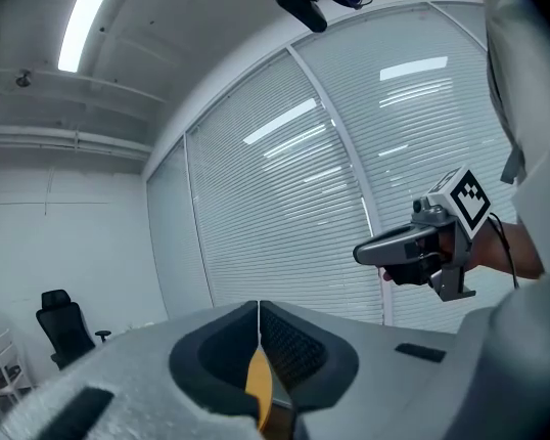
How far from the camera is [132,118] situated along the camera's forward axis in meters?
1.67

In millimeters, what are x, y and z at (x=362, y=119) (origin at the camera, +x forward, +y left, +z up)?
(596, -405, 456)

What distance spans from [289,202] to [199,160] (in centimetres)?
87.3

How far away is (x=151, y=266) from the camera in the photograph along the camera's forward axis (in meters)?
1.66

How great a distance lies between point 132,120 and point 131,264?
2339 millimetres

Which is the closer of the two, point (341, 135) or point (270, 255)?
point (341, 135)

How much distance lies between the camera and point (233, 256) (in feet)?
3.10

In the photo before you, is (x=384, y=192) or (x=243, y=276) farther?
(x=243, y=276)

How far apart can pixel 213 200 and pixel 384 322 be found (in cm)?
120.5

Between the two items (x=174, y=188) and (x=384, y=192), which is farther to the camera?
(x=174, y=188)

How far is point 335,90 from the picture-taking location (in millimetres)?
640

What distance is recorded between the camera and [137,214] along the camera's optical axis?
1.70m

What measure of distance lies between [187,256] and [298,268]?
38.43 inches

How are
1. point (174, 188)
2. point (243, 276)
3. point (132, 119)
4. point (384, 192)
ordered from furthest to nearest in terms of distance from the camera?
point (132, 119), point (174, 188), point (243, 276), point (384, 192)

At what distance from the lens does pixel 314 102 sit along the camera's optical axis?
70.3 centimetres

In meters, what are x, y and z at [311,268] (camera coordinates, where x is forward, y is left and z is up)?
(0.716, -0.176, -0.231)

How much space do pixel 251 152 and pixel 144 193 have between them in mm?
1961

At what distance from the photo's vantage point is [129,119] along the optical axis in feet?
5.37

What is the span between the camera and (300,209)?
75.0 centimetres

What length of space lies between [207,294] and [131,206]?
1.80 m

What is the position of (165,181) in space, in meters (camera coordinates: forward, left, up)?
(1.422, 1.191, 0.435)

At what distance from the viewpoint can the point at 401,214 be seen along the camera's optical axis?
538 mm

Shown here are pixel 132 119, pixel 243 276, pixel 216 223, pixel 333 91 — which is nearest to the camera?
pixel 333 91
